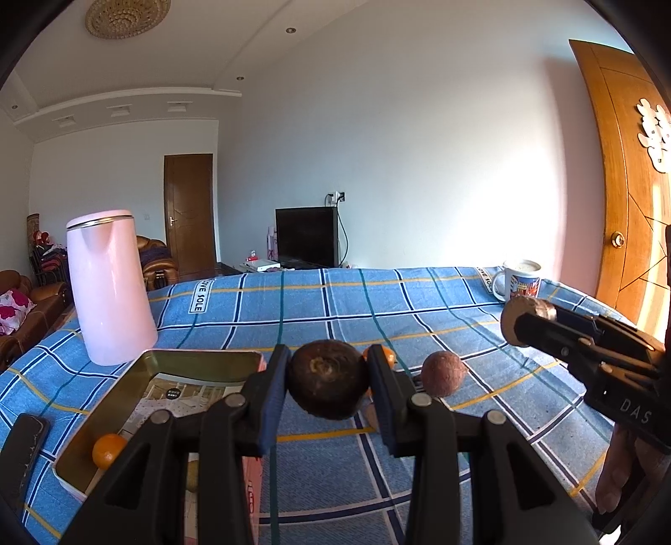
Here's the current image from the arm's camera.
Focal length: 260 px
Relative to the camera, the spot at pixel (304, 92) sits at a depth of 6.1 feet.
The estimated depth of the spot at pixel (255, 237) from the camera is 10.0 feet.
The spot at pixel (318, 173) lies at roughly 6.4 feet from the camera.
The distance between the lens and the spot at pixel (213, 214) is 13.5 feet.
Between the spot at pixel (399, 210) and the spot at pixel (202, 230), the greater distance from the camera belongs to the spot at pixel (202, 230).
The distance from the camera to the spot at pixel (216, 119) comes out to 11.6 feet.
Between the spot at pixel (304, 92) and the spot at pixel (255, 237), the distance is 6.0 feet.
